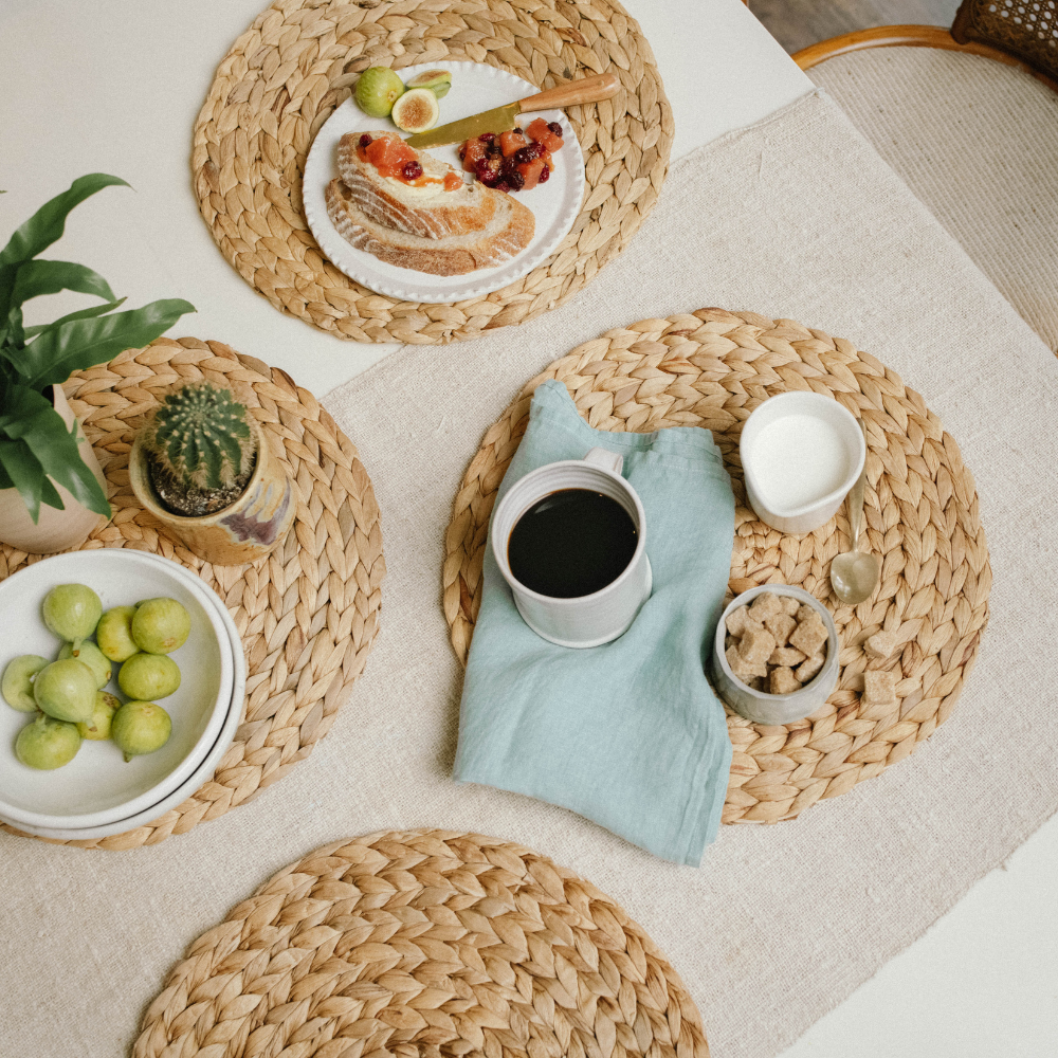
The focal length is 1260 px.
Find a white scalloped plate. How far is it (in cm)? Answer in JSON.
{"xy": [453, 108], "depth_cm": 101.1}
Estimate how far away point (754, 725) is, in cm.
85.6
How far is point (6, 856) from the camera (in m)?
0.853
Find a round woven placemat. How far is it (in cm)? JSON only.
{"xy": [897, 532], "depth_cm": 90.0}
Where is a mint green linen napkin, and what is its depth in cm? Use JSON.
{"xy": [631, 682], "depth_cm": 85.3}
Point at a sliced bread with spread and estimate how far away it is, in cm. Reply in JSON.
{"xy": [421, 210], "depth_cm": 92.8}
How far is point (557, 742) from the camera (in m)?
0.837
